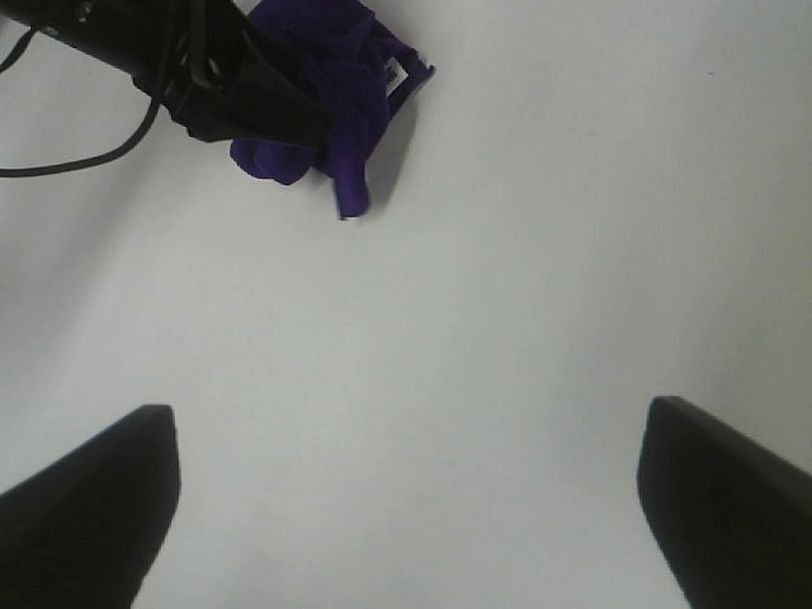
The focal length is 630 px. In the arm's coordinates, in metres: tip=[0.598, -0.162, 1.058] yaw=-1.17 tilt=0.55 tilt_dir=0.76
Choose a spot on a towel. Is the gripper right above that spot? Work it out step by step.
Towel: pixel (324, 88)
Spot straight below the gripper: (490, 397)
Error right in the image ≈ -0.104 m
Error up in the image ≈ 0.203 m
Image right, in the arm's axes = (cos(yaw), sin(yaw)) = (cos(-1.17), sin(-1.17)) = (0.390, -0.921)
Image up, in the arm's axes = (-sin(yaw), cos(yaw)) = (0.921, 0.390)
Move = error right × image right + error up × image up = -0.104 × (0.390, -0.921) + 0.203 × (0.921, 0.390) = (0.146, 0.175) m
Goal = tip + move = (0.598, -0.162) + (0.146, 0.175) = (0.744, 0.013) m
Length of the move = √(0.146² + 0.175²) = 0.228 m
Lined up (within 0.02 m)? 0.228 ≥ 0.02, so no
